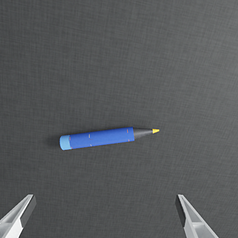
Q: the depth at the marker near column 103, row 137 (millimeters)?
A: 215
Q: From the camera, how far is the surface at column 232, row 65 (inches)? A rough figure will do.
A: 8
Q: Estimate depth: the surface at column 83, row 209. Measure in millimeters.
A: 278
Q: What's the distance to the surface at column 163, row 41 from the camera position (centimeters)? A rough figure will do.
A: 19
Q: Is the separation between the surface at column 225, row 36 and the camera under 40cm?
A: Yes.
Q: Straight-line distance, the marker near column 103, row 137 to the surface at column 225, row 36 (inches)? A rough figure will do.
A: 6
